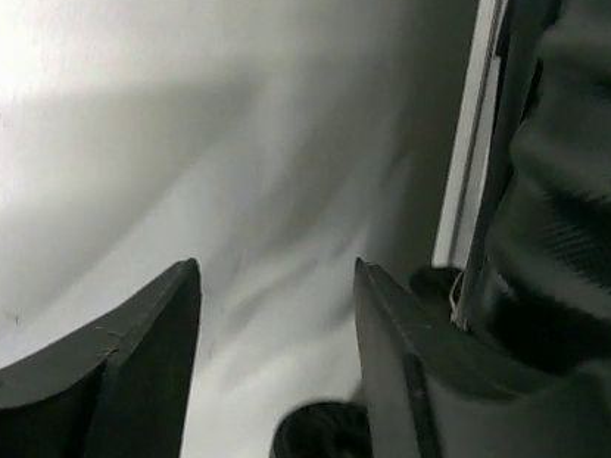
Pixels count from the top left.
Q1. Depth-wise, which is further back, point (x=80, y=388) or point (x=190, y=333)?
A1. point (x=190, y=333)

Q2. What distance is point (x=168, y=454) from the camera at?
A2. around 115 mm

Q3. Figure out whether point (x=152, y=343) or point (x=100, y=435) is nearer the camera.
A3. point (x=100, y=435)

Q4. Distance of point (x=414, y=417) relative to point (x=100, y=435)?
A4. around 41 mm

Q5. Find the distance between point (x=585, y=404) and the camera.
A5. around 37 mm

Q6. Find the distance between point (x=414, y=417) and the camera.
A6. around 74 mm

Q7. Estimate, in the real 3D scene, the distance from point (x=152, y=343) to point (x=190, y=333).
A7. around 34 mm

